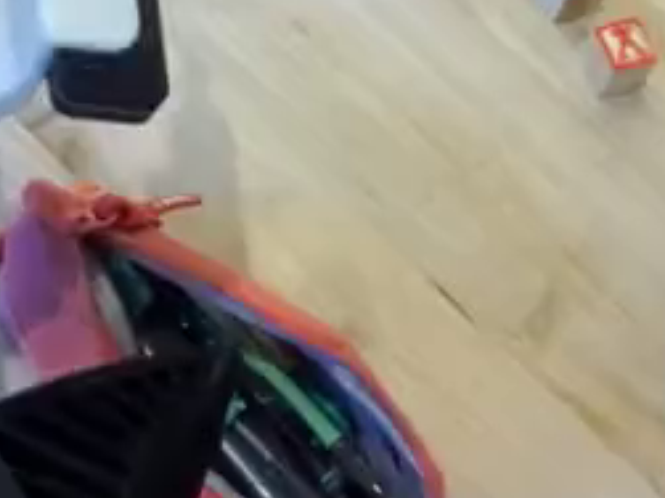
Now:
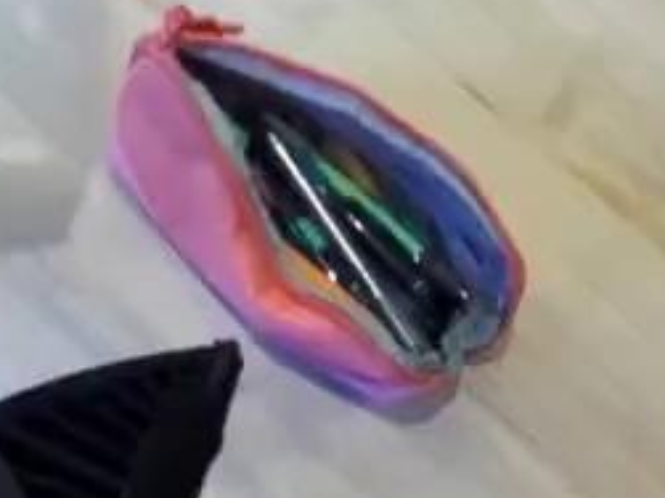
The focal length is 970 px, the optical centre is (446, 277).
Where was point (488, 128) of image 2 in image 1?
[463, 337]
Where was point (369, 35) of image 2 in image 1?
[334, 226]
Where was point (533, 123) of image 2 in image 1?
[513, 331]
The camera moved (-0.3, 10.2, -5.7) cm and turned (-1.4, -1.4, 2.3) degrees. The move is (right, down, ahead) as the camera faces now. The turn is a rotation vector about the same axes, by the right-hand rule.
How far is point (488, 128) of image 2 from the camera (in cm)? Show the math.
Match in image 1: (463, 337)
Lens distortion: small
Without the rotation = (463, 337) rotated by (1.4, 1.4, -2.3) degrees = (489, 312)
Disparity in y = 312 - 128 = 184 px
Pixels from centre = 312 - 277 = 35 px
Depth = (focal length * move down - pixels from centre * move ahead) / disparity = (970 * 10.2 - 35 * (-5.7)) / 184 = (9894 - (-199.5)) / 184 = 10093.5 / 184 = 54.9 cm
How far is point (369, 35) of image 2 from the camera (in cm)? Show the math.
Match in image 1: (334, 226)
Lens distortion: small
Without the rotation = (334, 226) rotated by (1.4, 1.4, -2.3) degrees = (355, 206)
Disparity in y = 206 - 35 = 171 px
Pixels from centre = 206 - 277 = -71 px
Depth = (focal length * move down - pixels from centre * move ahead) / disparity = (970 * 10.2 - (-71) * (-5.7)) / 171 = (9894 - 404.7) / 171 = 9489.3 / 171 = 55.5 cm
